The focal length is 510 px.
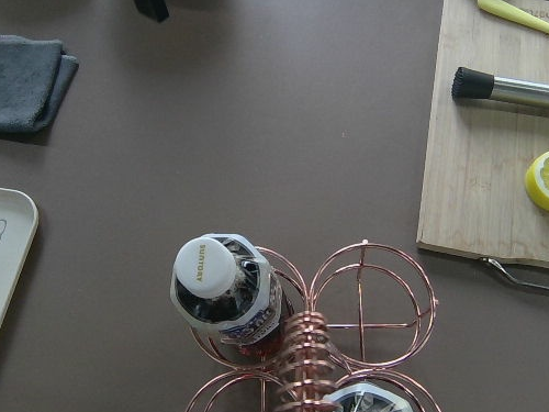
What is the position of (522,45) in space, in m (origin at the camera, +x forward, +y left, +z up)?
(0.579, -0.279, 0.181)

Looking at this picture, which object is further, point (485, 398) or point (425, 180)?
point (425, 180)

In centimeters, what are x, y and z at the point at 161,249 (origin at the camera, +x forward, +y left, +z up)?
(50.1, 11.1, -4.3)

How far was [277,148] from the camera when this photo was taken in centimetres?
54.4

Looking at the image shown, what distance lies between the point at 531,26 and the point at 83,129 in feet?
1.692

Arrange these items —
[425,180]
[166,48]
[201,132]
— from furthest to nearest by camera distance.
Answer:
1. [166,48]
2. [201,132]
3. [425,180]

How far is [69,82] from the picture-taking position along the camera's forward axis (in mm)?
579

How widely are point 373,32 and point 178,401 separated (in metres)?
0.454

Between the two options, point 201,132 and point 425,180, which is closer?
point 425,180

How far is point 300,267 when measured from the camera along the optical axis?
0.493 meters

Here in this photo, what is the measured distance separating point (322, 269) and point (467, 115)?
22.6cm

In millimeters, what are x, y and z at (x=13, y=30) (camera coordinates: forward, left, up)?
(610, 312, 210)

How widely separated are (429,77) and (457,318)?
26.9cm

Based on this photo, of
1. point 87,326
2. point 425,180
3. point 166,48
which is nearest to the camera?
point 87,326

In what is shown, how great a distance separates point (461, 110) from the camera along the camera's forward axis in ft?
1.774

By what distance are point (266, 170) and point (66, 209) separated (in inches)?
8.17

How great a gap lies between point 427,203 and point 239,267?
10.10 inches

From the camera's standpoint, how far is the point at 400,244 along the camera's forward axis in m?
0.501

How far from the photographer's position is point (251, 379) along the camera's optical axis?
453 mm

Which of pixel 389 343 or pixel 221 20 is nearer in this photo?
pixel 389 343

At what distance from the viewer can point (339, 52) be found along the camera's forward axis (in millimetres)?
592

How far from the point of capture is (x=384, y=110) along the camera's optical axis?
56.0cm

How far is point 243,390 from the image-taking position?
17.70 inches
